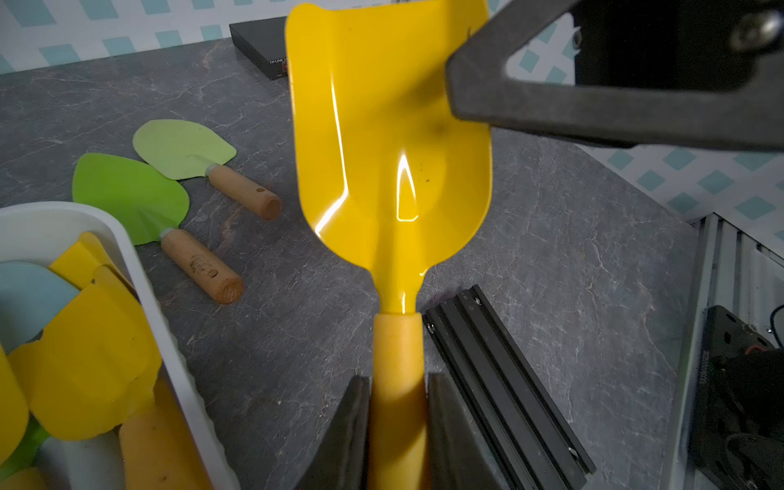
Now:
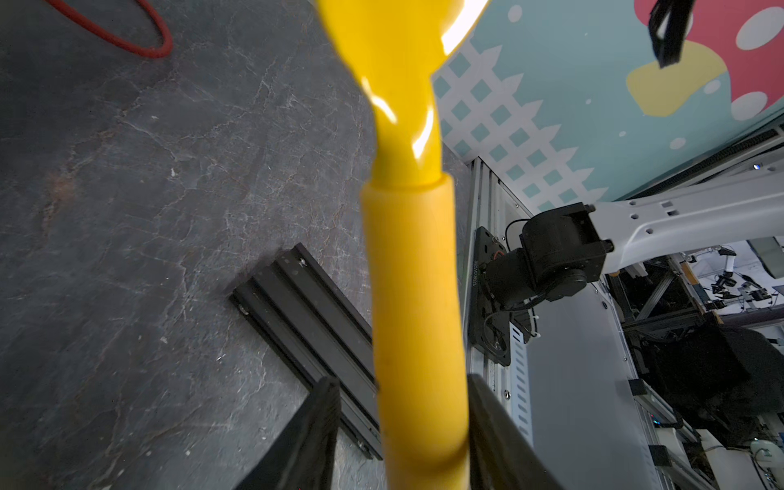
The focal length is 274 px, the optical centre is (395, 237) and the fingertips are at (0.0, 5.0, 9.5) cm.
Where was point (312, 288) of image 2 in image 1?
[484, 325]
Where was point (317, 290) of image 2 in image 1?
[488, 329]
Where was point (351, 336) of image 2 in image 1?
[518, 381]
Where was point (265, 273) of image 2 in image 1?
[448, 303]
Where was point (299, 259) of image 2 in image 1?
[475, 298]
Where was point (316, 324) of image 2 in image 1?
[485, 358]
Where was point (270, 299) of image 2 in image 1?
[450, 325]
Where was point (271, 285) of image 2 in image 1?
[452, 314]
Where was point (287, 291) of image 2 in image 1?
[464, 323]
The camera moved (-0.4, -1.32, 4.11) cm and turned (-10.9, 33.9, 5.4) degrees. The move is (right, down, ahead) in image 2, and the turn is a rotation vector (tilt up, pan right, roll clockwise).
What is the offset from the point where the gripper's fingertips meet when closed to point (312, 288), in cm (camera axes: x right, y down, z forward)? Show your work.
Same point in image 1: (484, 325)
Lens distortion: small, but non-square pixels can throw off triangulation
Depth by eye ≈ 21.2 cm
Right of the camera ≈ -6.5 cm
Down from the camera ≈ 3.7 cm
Offset = (right, down, depth) − fingertips = (-6.5, 3.7, 21.2) − (0.0, 5.0, 9.5) = (-6.5, -1.3, 11.7) cm
Is that point where the fingertips would close? no
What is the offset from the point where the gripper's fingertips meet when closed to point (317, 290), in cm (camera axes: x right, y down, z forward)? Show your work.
Same point in image 1: (488, 329)
Lens distortion: small, but non-square pixels can throw off triangulation
Depth by eye ≈ 21.3 cm
Right of the camera ≈ -6.1 cm
Down from the camera ≈ 3.9 cm
Offset = (right, down, depth) − fingertips = (-6.1, 3.9, 21.3) − (0.0, 5.0, 9.5) = (-6.1, -1.1, 11.8) cm
Is that point where the fingertips would close? no
